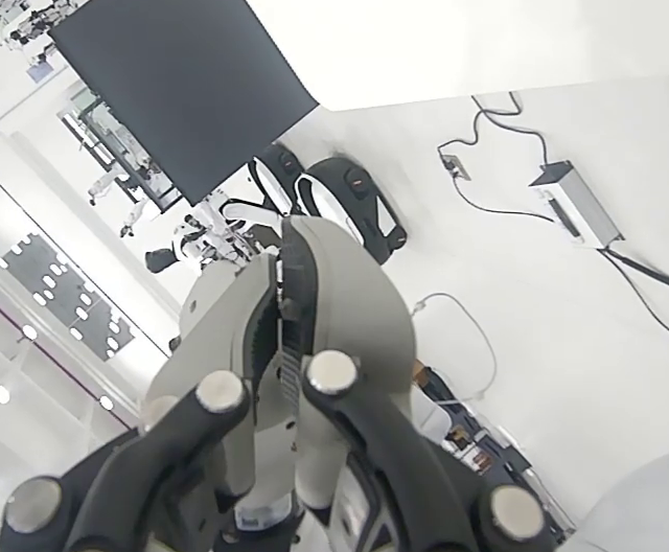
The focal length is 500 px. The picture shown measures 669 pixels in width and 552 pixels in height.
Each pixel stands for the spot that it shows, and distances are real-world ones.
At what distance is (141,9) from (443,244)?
184.1 cm

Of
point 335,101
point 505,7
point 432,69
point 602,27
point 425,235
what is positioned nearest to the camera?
point 602,27

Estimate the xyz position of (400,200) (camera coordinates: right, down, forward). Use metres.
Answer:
(0.411, -0.410, 2.807)

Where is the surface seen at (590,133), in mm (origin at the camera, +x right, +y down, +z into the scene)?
(716, -391, 1442)

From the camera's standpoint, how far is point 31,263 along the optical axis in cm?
595.8

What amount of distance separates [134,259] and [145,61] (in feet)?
15.922

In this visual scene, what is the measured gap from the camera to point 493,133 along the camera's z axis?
178.9 cm

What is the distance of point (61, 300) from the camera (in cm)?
619.8

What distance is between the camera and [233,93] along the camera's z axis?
1780mm

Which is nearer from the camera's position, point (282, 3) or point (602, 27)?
point (602, 27)

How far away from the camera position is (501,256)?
2.310 meters

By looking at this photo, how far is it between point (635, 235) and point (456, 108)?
71.9cm

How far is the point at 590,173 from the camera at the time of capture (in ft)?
5.048

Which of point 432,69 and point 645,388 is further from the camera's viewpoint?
point 645,388

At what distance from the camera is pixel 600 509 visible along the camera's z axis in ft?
1.442

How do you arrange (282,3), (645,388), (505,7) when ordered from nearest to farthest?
(505,7) < (282,3) < (645,388)

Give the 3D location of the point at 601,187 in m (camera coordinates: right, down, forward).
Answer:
(0.791, -0.256, 1.538)

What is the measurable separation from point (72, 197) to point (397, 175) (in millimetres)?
4751

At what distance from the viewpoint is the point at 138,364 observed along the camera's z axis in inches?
265.93

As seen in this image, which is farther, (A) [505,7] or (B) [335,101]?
(B) [335,101]

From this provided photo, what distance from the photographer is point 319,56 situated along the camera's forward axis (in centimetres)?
57.4

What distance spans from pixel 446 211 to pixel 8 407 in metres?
5.216

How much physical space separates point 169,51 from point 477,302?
6.645ft
